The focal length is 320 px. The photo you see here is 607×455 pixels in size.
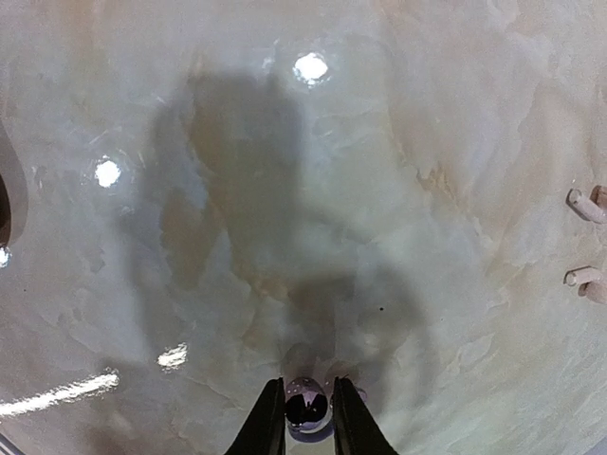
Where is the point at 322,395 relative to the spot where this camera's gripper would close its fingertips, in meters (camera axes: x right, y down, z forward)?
(0.004, 0.001, -0.001)

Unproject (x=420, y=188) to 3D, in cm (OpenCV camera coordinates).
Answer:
(3.2, -1.1, 8.5)

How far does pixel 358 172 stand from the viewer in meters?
0.08

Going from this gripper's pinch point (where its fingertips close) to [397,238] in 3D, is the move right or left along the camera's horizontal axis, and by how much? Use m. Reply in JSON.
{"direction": "right", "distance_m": 0.025}

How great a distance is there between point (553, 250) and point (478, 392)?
7.3 centimetres

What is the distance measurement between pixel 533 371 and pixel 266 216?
6.02 inches

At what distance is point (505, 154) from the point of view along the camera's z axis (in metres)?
0.09

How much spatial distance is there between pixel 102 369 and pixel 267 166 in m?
0.10

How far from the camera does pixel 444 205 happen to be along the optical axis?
0.09 meters

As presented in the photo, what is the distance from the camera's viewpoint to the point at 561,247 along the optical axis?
10.0 cm

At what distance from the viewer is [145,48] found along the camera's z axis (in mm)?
65

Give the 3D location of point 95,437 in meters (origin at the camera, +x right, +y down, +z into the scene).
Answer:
(-0.101, 0.102, 0.110)

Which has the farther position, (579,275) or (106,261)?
(579,275)

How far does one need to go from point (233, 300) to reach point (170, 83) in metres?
0.06

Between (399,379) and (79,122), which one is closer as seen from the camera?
(79,122)

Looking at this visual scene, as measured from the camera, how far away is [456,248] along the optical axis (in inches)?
3.67

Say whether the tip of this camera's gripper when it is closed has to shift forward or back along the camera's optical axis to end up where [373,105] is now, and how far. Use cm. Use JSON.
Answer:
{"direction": "back", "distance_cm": 1.7}

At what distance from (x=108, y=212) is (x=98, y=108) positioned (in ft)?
0.09

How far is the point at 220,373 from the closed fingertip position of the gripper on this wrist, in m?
0.03

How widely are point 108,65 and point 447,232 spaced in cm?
10.5

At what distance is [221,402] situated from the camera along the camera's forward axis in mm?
105

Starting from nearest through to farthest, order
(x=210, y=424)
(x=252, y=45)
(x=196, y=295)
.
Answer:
(x=252, y=45) → (x=196, y=295) → (x=210, y=424)

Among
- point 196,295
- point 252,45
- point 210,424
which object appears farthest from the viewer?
point 210,424

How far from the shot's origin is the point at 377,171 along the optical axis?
8.2 centimetres

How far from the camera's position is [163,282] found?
3.41 inches

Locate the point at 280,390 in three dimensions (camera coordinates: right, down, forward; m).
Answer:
(-0.007, 0.047, 0.085)
